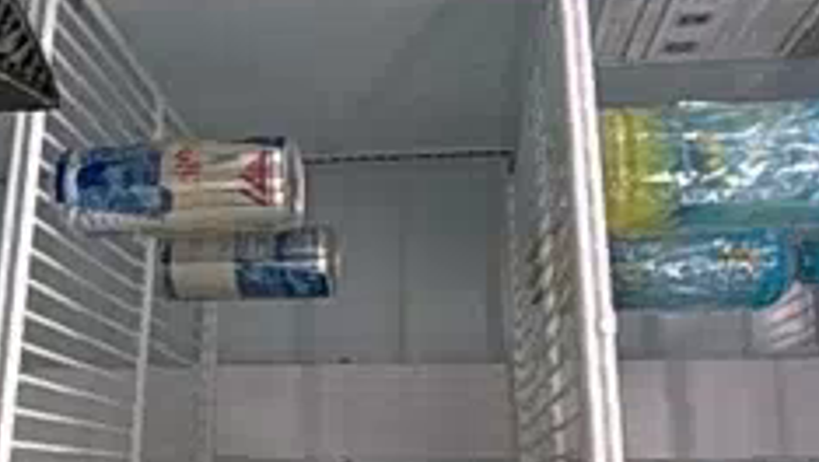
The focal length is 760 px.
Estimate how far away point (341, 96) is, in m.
0.597
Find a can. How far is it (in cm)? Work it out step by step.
Location: (232, 267)
Opposite edges: (161, 269), (336, 261)
Size in the image = √((336 - 161)² + (269 - 261)²) = 175 px
Physical size ≈ 12.9 cm
Depth = focal length · physical size / size in the image = 760 · 12.9 / 175 = 56.0 cm
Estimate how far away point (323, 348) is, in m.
0.718
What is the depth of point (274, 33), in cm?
51.5
